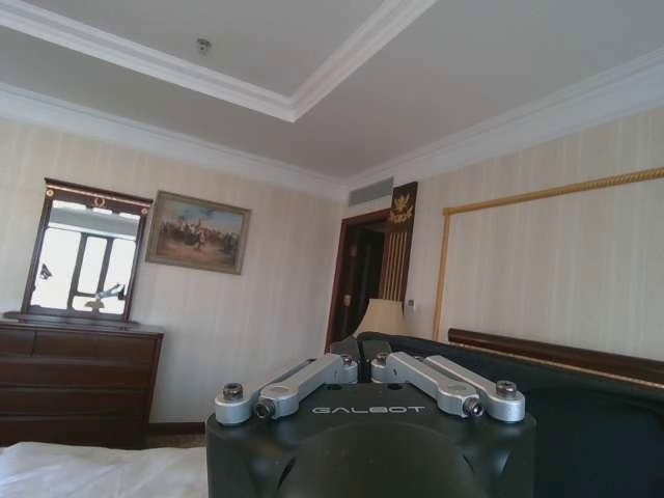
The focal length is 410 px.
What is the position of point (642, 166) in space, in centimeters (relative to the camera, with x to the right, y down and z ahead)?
(132.5, -37.4, 174.1)

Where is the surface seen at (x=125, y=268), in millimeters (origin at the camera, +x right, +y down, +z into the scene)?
(-1620, 112, 3162)

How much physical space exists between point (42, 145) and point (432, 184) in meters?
2.857

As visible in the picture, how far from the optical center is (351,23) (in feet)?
6.424

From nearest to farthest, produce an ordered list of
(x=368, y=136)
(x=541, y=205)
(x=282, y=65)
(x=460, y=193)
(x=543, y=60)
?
1. (x=543, y=60)
2. (x=541, y=205)
3. (x=282, y=65)
4. (x=460, y=193)
5. (x=368, y=136)

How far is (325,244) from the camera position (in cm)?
403.0

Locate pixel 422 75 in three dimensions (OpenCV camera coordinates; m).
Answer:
(0.461, -0.925, 2.113)

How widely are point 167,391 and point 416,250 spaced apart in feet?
7.501

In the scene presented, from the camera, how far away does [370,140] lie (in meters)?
3.043

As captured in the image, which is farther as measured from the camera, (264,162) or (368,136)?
(264,162)

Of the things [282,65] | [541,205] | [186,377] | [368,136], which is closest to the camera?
[541,205]

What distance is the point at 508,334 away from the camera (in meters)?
2.179

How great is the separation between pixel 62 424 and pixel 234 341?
1.359 metres

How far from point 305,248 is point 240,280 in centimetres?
69.9

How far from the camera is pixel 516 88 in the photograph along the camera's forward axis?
213.0cm

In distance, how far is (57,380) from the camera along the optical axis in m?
2.559

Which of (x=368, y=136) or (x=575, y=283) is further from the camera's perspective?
(x=368, y=136)

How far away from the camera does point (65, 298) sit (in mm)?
2974

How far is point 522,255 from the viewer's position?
7.194 feet

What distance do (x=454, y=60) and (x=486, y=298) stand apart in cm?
128.7

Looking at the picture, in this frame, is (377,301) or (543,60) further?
(377,301)

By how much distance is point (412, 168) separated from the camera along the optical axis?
3.186m

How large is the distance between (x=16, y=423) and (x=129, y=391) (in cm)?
61.8
